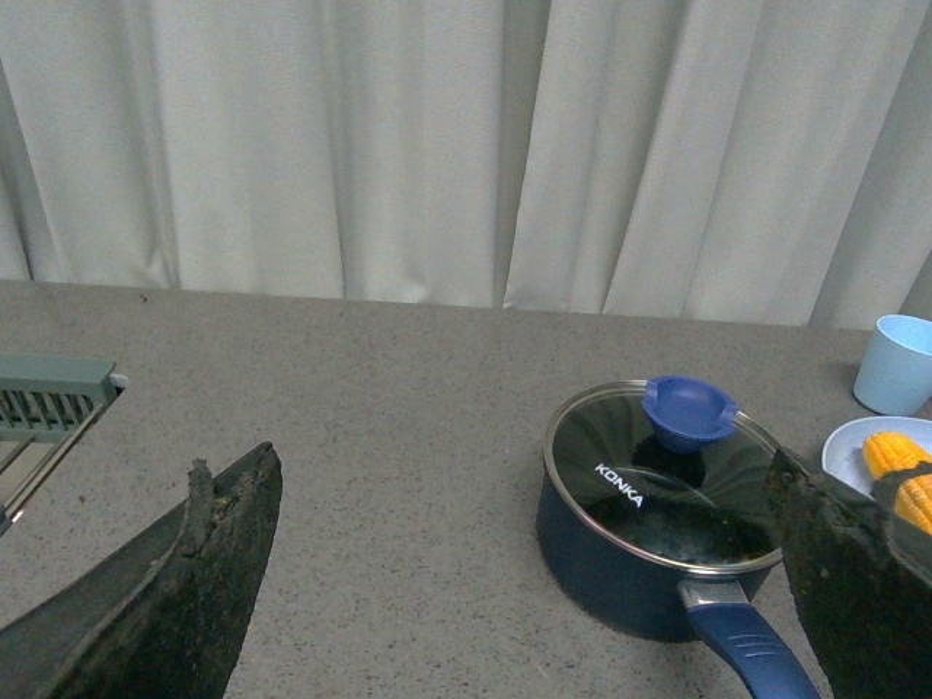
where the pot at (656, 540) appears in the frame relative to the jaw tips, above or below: below
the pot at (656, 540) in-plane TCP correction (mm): 100 right, 190 down
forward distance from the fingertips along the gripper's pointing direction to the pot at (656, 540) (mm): 157
